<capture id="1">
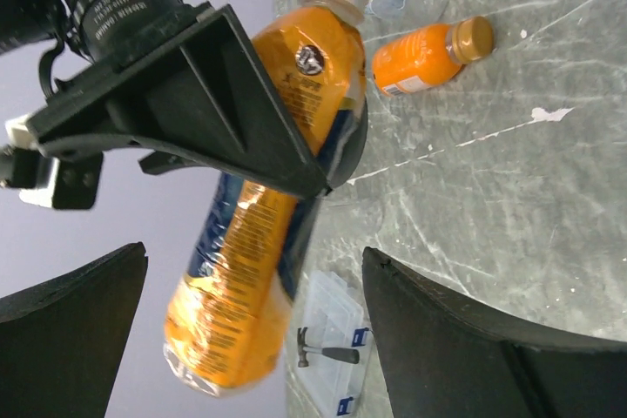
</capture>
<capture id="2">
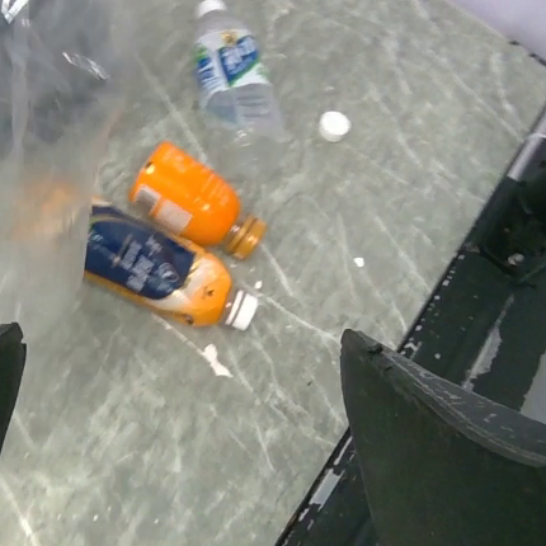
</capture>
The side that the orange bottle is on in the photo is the left.
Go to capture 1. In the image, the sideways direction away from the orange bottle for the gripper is left.
